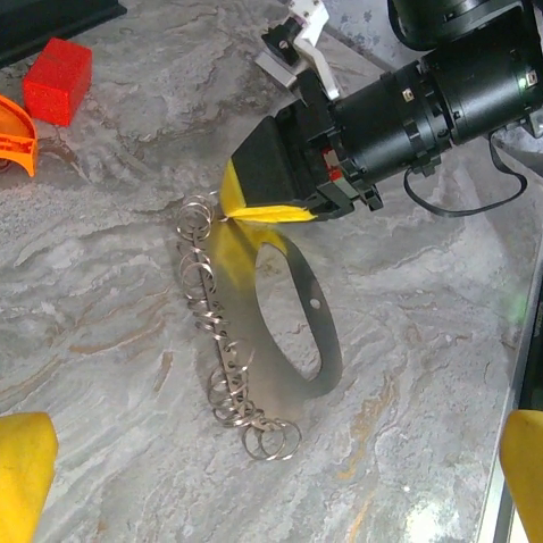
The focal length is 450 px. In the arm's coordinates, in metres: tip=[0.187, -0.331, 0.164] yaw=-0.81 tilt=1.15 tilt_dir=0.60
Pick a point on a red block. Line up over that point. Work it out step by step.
Red block: at (57, 78)
Where the gripper would land: (172, 538)
Gap right in the image ≈ -0.123 m
Gap up in the image ≈ 0.261 m
Image right, in the arm's axes = (cos(yaw), sin(yaw)) = (cos(-0.81), sin(-0.81)) = (0.689, -0.724)
Image up, in the arm's axes = (-sin(yaw), cos(yaw)) = (0.724, 0.689)
Move = gap right × image right + gap up × image up = -0.123 × (0.689, -0.724) + 0.261 × (0.724, 0.689) = (0.104, 0.269) m
Target = tip + move = (0.187, -0.331) + (0.104, 0.269) = (0.291, -0.062) m
Length of the move = √(0.104² + 0.269²) = 0.288 m
Lined up to begin with (within 0.02 m)? 0.288 ≥ 0.02, so no
